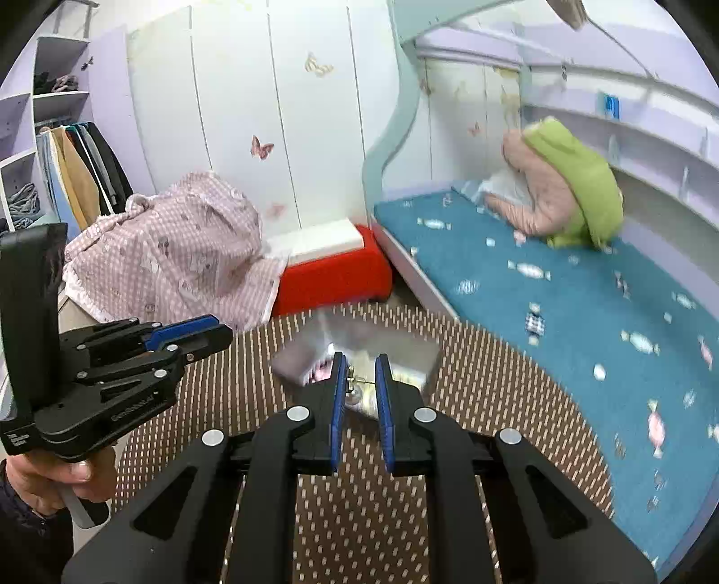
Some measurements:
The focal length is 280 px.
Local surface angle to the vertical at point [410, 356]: 3 deg
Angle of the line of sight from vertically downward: 54 deg
